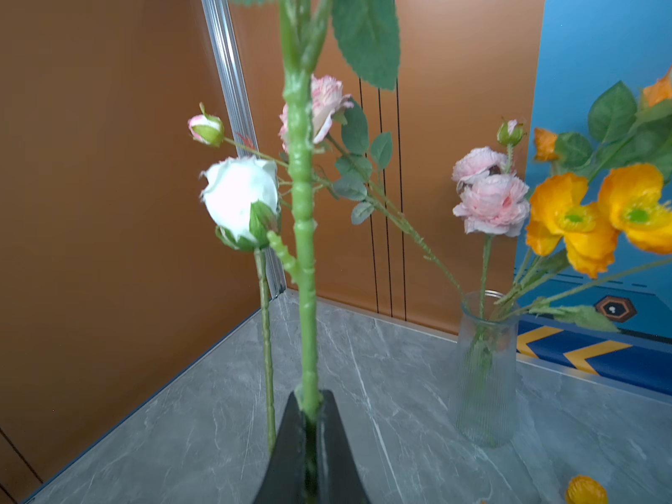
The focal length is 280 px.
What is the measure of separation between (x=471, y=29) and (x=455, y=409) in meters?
0.541

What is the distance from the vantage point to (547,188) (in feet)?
0.686

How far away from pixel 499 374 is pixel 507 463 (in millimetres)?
114

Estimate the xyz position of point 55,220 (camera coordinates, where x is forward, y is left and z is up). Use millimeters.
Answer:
(443, 484, 51)

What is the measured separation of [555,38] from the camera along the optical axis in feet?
1.317

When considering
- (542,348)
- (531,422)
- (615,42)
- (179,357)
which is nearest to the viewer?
(615,42)

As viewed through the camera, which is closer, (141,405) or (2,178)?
(2,178)

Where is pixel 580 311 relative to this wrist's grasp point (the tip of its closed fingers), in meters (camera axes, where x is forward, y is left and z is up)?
(0.203, -0.244, -0.006)

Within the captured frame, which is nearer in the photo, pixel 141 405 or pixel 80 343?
pixel 80 343

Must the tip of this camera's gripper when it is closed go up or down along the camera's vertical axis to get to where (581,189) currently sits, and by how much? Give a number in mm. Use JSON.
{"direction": "up", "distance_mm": 88}

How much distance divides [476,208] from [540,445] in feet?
1.111

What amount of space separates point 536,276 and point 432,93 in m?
0.352

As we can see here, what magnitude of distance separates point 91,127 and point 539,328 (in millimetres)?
894

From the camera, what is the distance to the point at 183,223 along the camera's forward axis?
0.639 meters

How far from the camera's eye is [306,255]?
0.241 feet

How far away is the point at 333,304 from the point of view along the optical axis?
0.788 metres

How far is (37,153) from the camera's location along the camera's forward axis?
1.356 ft

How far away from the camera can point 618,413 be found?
0.464 m

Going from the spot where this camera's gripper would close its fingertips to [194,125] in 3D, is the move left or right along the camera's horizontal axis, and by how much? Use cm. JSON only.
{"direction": "left", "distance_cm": 12.4}

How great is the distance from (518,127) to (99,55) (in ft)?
2.261

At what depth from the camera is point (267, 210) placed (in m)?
0.172

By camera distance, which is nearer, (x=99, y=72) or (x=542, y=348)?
(x=99, y=72)

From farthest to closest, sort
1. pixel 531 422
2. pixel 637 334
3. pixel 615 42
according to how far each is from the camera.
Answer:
pixel 637 334 > pixel 531 422 > pixel 615 42

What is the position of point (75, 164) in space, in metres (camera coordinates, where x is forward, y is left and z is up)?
(0.456, 0.462, 0.145)

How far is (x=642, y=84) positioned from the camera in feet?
1.259

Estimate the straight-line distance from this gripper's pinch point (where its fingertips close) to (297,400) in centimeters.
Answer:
1.0

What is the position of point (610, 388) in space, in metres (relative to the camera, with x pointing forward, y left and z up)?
(0.501, -0.435, -0.203)
